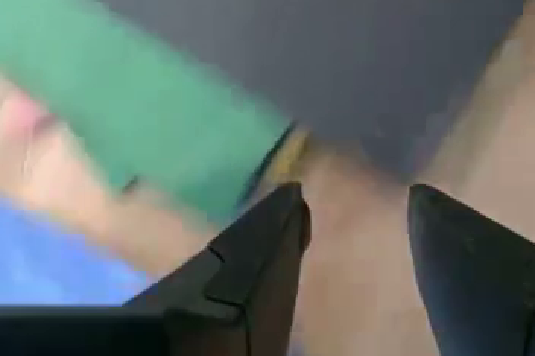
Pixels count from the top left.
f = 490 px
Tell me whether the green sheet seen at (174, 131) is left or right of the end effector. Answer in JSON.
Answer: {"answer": "left"}
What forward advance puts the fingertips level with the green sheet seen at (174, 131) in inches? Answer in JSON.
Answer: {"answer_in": 3.8}
